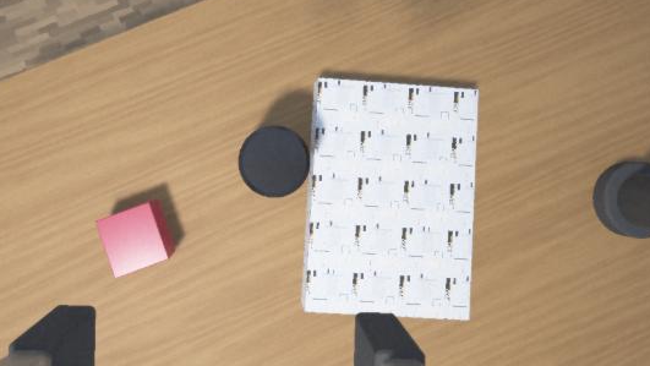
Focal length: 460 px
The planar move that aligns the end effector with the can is 1.9 cm to the right and 2.9 cm up.
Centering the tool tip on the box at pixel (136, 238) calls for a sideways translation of 12.2 cm to the left.
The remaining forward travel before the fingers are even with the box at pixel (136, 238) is 36.1 cm.
